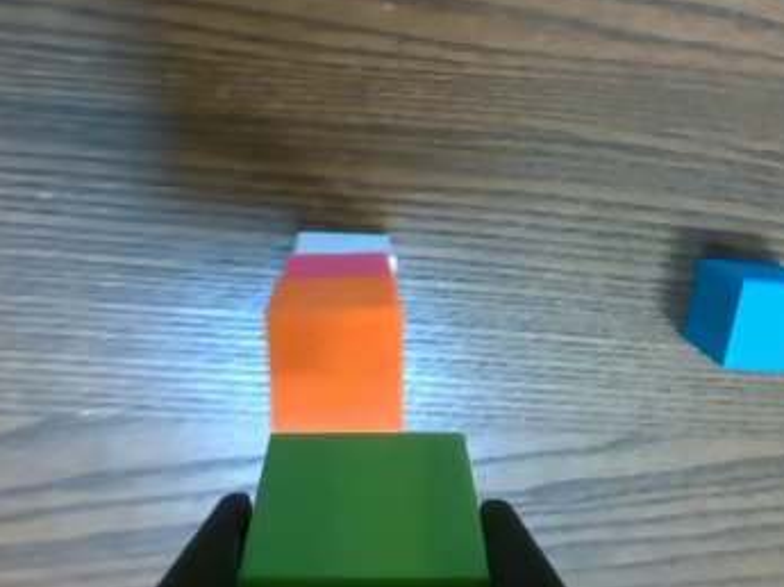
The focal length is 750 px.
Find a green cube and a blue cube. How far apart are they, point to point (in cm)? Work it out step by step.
Green cube: pixel (362, 576), depth ≈ 7.2 cm
Blue cube: pixel (760, 306), depth ≈ 19.8 cm
Offset in the image plane ≈ 10.8 cm
Depth offset = 19.8 - 7.2 = 12.6 cm
Distance = √(offset in the image plane² + depth offset²) = √(10.8² + 12.6²) = 16.6 cm
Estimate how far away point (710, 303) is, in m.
0.213
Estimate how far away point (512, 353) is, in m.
0.225
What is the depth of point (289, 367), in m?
0.143
